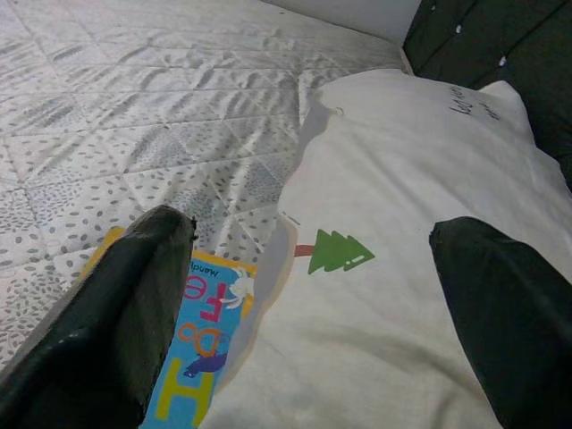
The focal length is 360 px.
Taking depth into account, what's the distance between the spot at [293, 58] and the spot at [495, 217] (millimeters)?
771 millimeters

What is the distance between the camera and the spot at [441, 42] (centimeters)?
93.1 centimeters

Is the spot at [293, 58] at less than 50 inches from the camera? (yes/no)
yes

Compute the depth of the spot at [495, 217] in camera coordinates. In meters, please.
0.265 meters

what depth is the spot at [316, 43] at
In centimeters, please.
105.5 centimeters

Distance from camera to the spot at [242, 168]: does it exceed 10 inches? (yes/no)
yes

